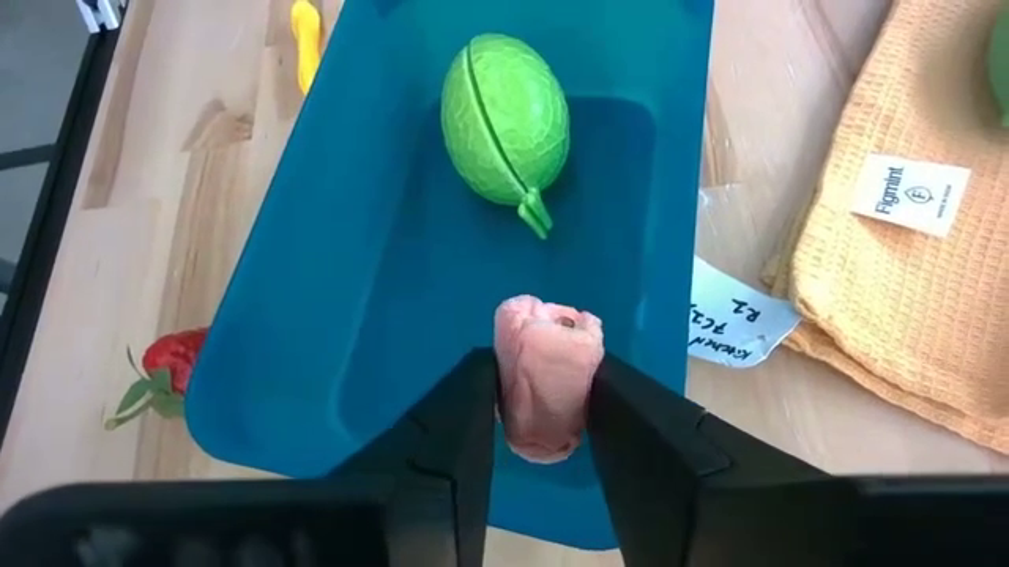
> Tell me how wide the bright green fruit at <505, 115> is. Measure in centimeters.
Approximately 5.0cm.
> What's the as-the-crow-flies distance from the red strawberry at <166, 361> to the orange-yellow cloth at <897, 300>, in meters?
roughly 0.254m
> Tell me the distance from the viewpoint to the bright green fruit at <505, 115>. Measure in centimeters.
I'd say 17.9cm.
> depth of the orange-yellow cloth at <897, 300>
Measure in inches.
6.8in.
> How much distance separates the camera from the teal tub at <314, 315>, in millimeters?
It's roughly 180mm from the lens.
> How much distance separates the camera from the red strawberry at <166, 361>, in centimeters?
Depth: 18.2cm.
